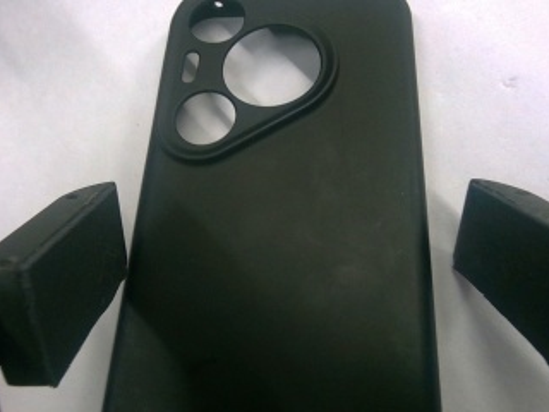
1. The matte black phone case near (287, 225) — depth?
approximately 9.3 cm
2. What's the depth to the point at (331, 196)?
approximately 9.5 cm
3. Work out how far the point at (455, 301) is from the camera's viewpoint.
approximately 9.4 cm
